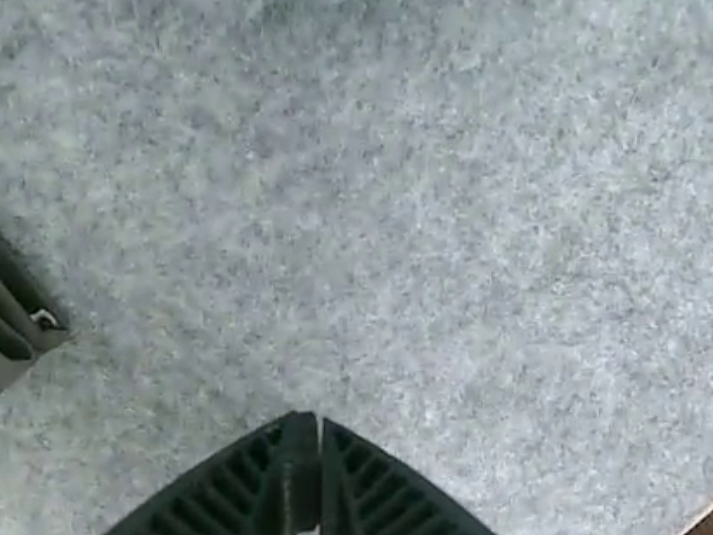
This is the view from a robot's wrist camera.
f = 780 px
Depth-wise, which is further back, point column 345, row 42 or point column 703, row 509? point column 703, row 509
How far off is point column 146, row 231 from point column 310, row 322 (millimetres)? ~47 millimetres
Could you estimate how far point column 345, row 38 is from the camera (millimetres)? ~184 millimetres
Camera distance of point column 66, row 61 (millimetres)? ~186 millimetres
